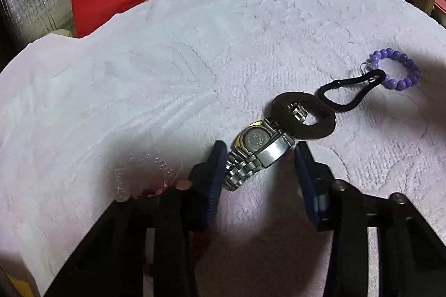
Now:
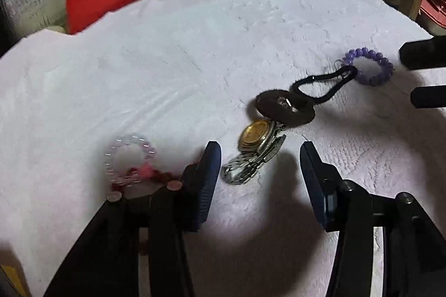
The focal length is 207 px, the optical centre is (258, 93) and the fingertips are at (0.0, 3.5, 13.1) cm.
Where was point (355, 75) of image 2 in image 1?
[383, 79]
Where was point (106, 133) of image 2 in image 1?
[116, 145]
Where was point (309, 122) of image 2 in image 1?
[333, 132]
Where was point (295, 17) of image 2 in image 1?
[313, 15]
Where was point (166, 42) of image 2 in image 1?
[177, 45]
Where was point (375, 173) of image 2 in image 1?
[405, 186]
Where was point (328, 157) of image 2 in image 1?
[359, 172]
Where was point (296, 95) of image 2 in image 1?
[319, 102]
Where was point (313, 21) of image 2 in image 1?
[334, 20]
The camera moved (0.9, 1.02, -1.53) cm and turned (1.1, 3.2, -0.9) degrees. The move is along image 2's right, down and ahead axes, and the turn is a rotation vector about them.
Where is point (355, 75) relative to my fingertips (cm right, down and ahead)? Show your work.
Same point in image 1: (383, 79)
Lens distortion: too large to triangulate
Depth ≈ 19.0 cm
Right of the camera ≈ 9.7 cm
Down from the camera ≈ -1.9 cm
From the fingertips = (right, down, depth) − fingertips = (9.7, -1.9, 19.0) − (0.0, 3.5, 13.1) = (9.7, -5.4, 5.9) cm
Would the fingertips close on that exact spot? no
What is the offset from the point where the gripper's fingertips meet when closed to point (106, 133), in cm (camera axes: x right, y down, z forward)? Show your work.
Same point in image 1: (116, 145)
Lens distortion: too large to triangulate
Depth ≈ 14.7 cm
Right of the camera ≈ -13.7 cm
Down from the camera ≈ 3.6 cm
From the fingertips = (right, down, depth) − fingertips = (-13.7, 3.6, 14.7) − (0.0, 3.5, 13.1) = (-13.7, 0.1, 1.6) cm
Would the fingertips close on that exact spot? no
